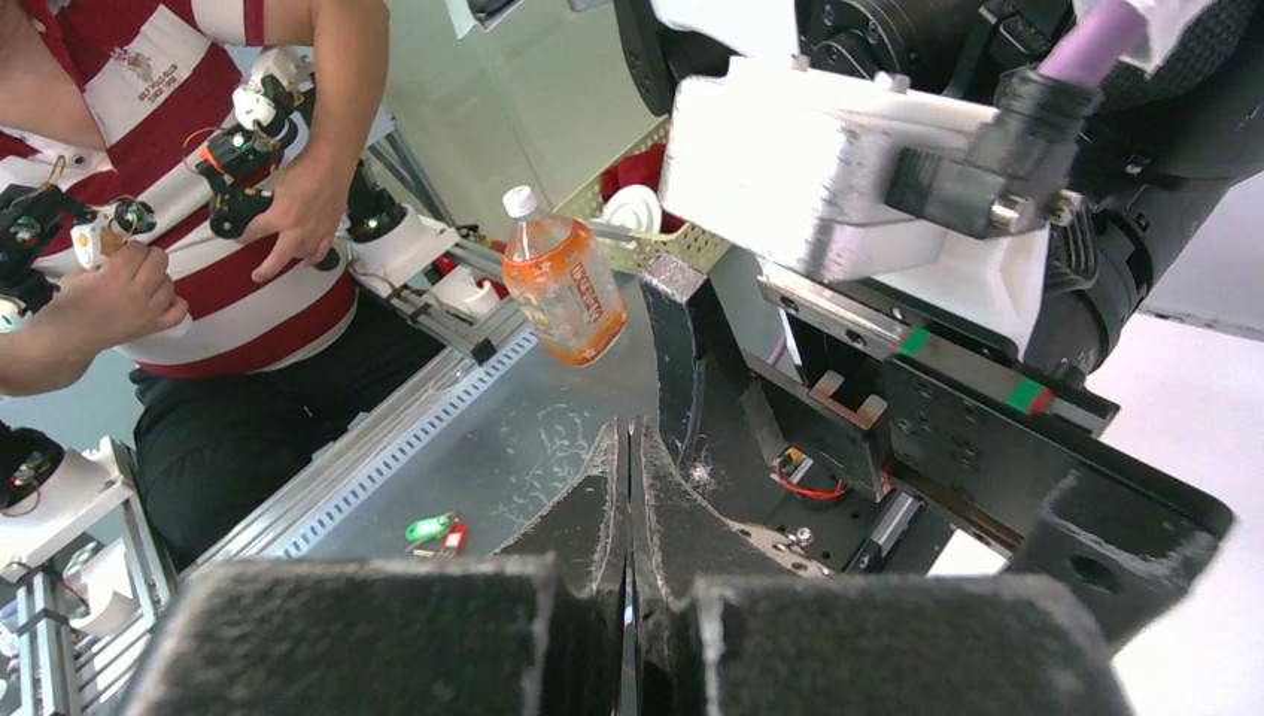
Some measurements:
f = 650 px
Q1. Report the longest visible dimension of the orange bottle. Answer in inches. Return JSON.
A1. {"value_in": 8}

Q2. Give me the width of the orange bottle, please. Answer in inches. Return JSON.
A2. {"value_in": 4}

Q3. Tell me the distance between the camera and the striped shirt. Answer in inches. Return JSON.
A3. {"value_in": 29}

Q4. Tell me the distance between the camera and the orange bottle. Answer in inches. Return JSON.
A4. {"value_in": 25}

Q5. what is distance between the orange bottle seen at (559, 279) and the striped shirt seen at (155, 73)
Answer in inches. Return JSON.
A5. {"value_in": 22}

